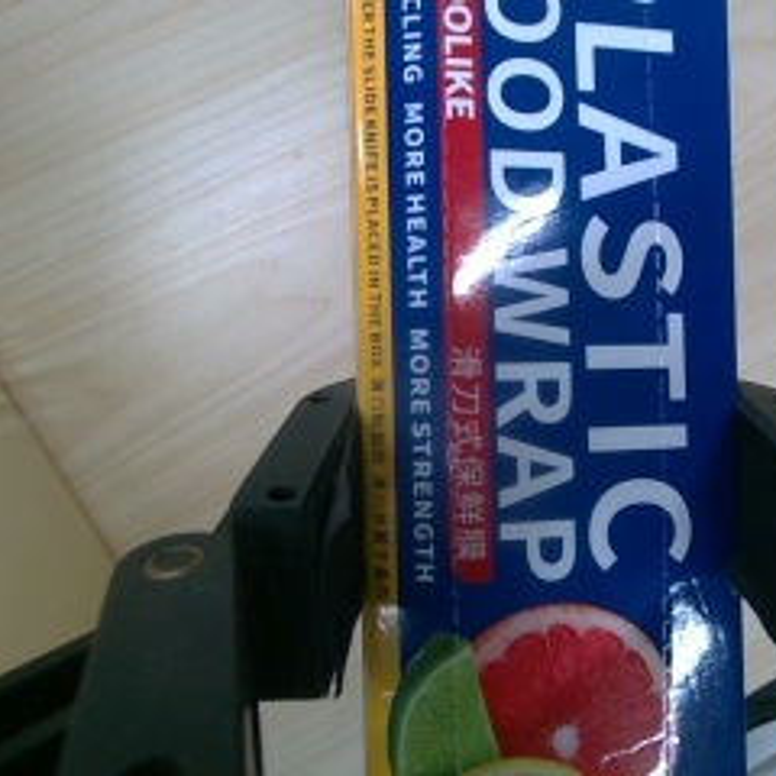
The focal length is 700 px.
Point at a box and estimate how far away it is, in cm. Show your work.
Position in the image: (544, 169)
Edges: (361, 391), (736, 383)
Apparent span = √((736 - 361)² + (391 - 383)²) = 375 px
Physical span ≈ 5.0 cm
Distance = focal length × physical span / apparent span = 700 × 5.0 / 375 = 9.3 cm
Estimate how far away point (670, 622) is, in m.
0.091
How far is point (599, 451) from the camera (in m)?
0.091
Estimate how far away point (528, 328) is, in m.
0.092
